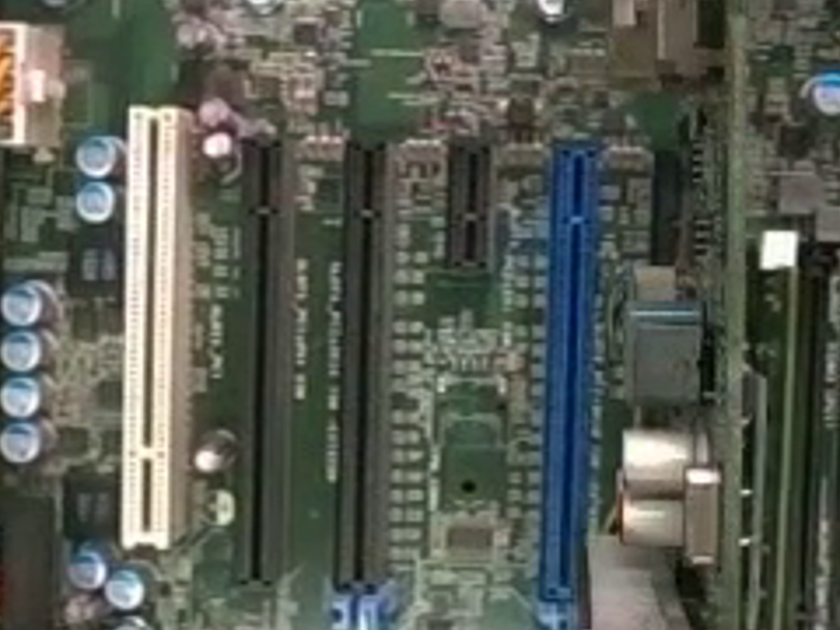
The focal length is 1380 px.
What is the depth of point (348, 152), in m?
0.275
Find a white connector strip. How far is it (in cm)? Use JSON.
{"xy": [155, 250], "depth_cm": 26.7}
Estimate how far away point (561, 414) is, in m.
0.277
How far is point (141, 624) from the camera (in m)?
0.279
